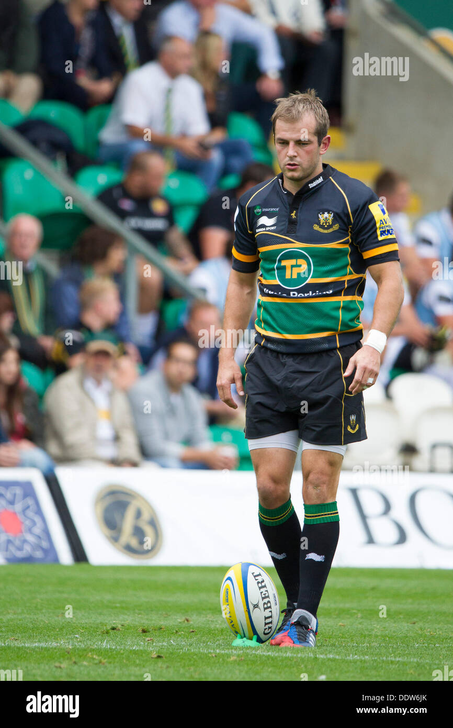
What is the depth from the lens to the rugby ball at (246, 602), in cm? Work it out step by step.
Edges: (250, 562), (250, 640)
Actual size across the line of sight ≈ 34.3 cm
Apparent size = 640 − 562 = 78 px
Focal length ≈ 1050 px
Depth = focal length × actual size ÷ apparent size = 1050 × 34.3 ÷ 78 = 461.7 cm
